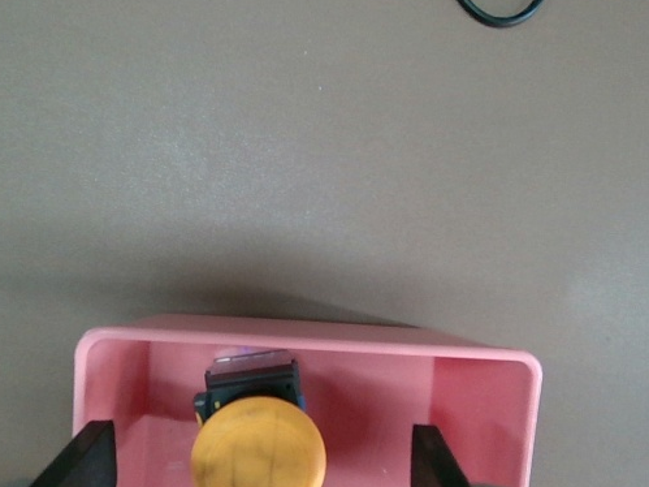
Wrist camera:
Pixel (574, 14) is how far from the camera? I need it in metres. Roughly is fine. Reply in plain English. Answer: The camera is 0.24 m from pixel (574, 14).
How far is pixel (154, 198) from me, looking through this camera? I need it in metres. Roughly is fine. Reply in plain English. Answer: Roughly 0.21 m.
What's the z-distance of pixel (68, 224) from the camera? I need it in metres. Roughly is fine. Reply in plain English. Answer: Looks like 0.21 m.
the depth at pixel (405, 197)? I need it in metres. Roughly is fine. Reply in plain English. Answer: Roughly 0.23 m from the viewpoint.
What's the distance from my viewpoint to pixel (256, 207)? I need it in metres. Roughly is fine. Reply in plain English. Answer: It's roughly 0.22 m from the lens.
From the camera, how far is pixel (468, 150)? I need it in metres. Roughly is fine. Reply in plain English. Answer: The depth is 0.23 m.
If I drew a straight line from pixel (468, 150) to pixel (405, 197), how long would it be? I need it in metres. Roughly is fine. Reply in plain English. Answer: roughly 0.04 m
